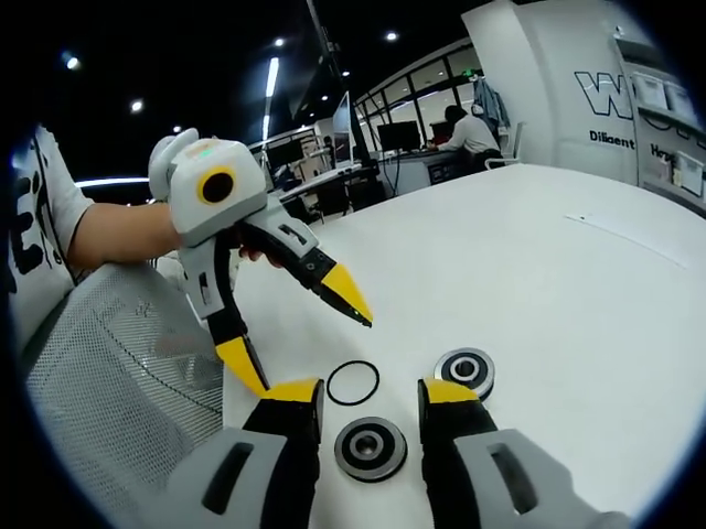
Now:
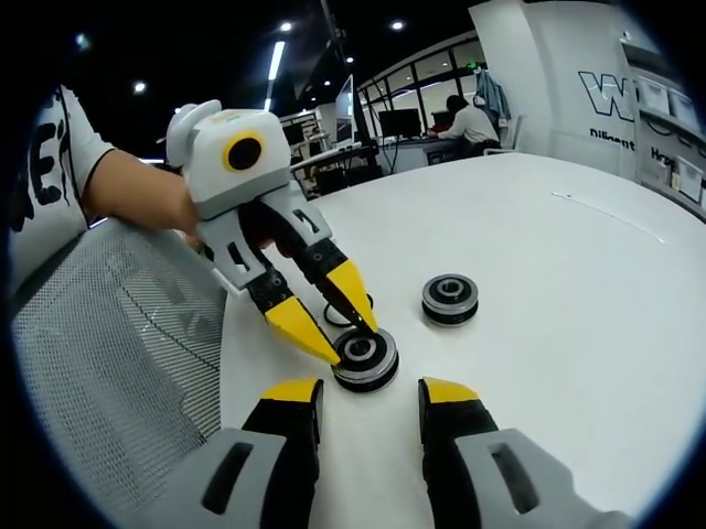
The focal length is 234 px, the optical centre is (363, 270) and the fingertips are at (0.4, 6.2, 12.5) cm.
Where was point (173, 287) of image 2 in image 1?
[167, 333]
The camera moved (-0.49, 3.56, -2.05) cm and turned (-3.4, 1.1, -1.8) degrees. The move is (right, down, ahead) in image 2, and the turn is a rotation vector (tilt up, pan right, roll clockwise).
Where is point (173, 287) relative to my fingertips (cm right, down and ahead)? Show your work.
Match in image 1: (167, 333)
Lens distortion: too large to triangulate
Depth: about 20.6 cm
Right of the camera: about -22.2 cm
Down from the camera: about 1.9 cm
Offset = (right, down, depth) - fingertips = (-22.2, 1.9, 20.6) - (0.4, 6.2, 12.5) = (-22.6, -4.3, 8.1) cm
Would closing now pinch that exact spot? no
